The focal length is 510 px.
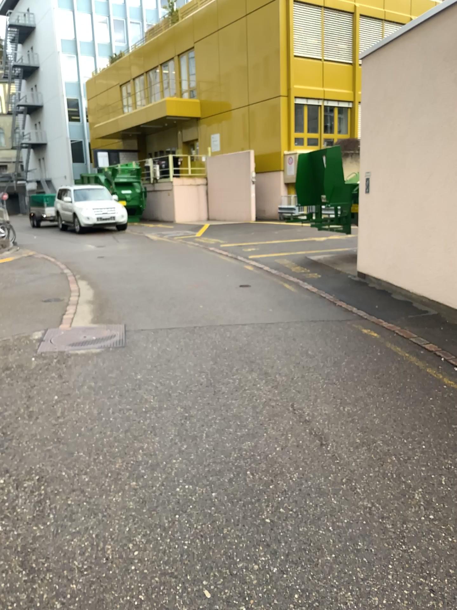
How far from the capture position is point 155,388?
3.94m

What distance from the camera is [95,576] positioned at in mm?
2092

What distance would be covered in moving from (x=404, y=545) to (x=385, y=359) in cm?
238

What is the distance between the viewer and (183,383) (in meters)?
4.02

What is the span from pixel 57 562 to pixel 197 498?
722 millimetres

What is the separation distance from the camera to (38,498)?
8.54 feet

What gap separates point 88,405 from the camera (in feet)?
12.0

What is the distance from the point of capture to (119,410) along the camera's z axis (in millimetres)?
3588

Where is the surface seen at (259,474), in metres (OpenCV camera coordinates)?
(0.18, 0.97, 2.80)

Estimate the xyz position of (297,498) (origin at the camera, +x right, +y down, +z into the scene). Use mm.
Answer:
(357, 1016, 2596)

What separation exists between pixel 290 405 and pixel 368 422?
1.84 feet

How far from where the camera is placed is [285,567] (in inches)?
84.3

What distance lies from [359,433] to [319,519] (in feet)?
3.06

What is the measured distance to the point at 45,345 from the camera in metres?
4.84

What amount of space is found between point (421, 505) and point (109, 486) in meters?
1.60

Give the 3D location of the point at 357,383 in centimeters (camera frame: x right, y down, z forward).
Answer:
(103, 68, 404)

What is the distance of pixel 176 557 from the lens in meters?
2.19

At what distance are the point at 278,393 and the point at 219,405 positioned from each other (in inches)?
19.7
